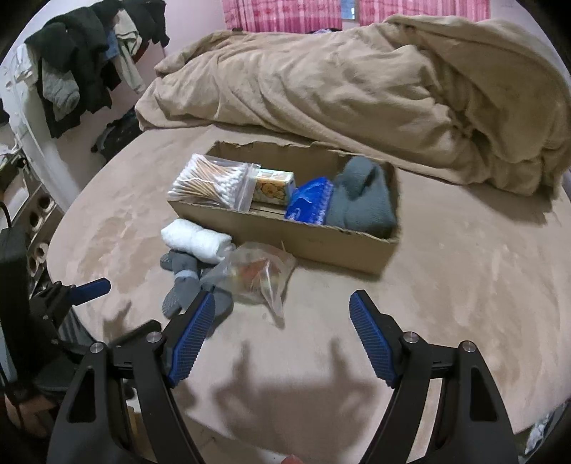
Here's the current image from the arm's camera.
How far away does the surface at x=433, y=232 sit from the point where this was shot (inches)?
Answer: Approximately 10.0 inches.
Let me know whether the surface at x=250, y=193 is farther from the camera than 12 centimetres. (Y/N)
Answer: Y.
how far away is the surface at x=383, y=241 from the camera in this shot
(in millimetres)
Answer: Approximately 172 millimetres.
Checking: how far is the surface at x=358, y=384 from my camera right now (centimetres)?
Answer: Approximately 16.2 centimetres.
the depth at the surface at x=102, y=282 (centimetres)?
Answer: Approximately 17.9 centimetres.
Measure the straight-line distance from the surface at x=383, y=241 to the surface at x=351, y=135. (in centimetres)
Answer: Approximately 25.3 centimetres.
